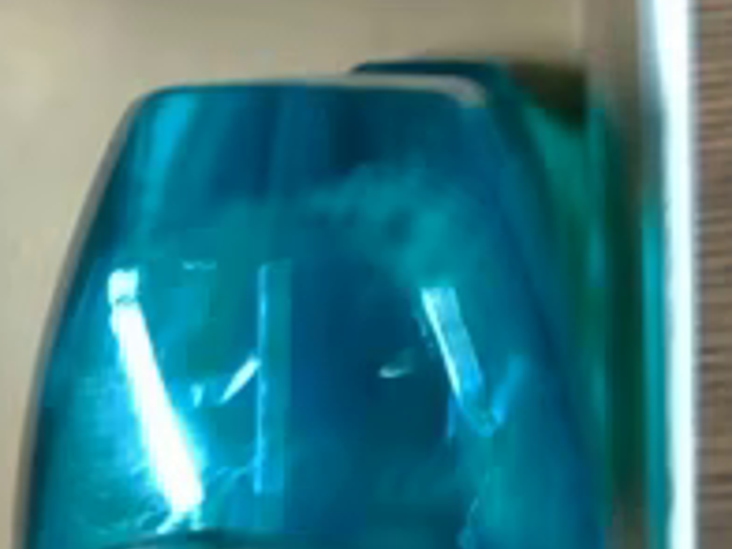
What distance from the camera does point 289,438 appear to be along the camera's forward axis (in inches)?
3.60

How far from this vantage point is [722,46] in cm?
19.1

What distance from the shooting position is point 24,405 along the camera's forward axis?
21.7 cm

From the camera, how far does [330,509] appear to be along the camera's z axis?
3.59 inches

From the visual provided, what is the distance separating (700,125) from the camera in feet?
0.637

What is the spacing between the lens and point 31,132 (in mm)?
207

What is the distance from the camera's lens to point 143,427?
0.093 metres
